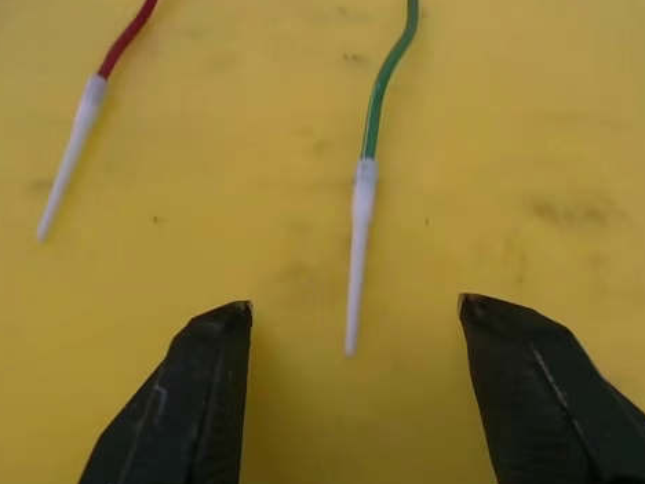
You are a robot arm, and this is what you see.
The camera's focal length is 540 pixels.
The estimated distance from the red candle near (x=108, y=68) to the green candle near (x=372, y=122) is 6.9 centimeters.
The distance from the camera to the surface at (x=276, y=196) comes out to 12.0 centimeters.
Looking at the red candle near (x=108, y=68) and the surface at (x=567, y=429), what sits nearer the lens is the surface at (x=567, y=429).
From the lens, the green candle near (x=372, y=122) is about 13.0 centimeters away.
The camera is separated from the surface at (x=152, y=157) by 12.4 centimeters.
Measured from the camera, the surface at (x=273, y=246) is 11.3 centimeters away.
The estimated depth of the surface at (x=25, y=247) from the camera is 11.2 centimeters.
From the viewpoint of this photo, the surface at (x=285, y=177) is 12.2 centimeters away.
